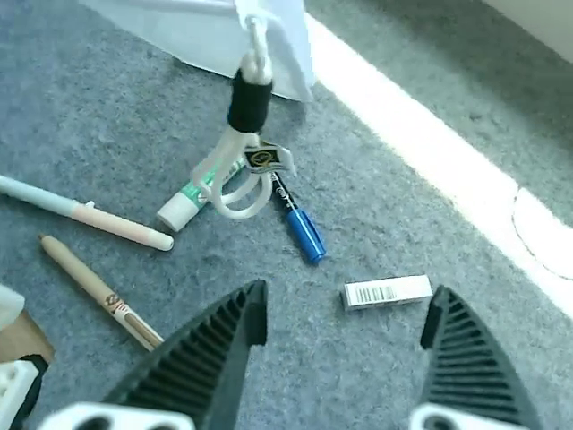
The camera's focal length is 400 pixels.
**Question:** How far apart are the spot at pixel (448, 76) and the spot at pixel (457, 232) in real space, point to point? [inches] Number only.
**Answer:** 6.4

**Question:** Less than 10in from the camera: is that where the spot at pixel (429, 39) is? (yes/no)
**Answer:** No

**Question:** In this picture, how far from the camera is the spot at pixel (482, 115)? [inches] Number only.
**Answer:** 14.6

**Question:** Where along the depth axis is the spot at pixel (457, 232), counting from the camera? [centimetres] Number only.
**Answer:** 31.6

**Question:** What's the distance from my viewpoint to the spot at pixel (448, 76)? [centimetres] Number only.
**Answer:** 38.6

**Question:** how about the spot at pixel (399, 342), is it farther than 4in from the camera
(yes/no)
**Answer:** Yes

